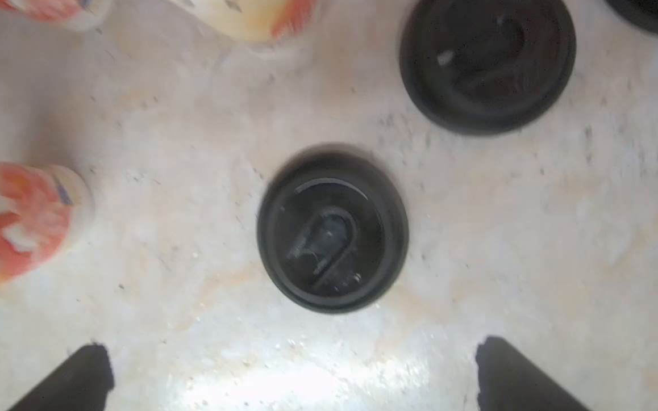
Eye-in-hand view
The camera is separated from the spot at (654, 110) by 22.1 cm.
Along the camera's viewing axis, the spot at (388, 116) is 23.1 cm out.
As far as I can tell, the spot at (411, 334) is 24.2 cm from the camera.
From the viewpoint of this photo, the spot at (123, 107) is 24.2 cm away.
The spot at (575, 316) lies at roughly 23.4 cm from the camera.
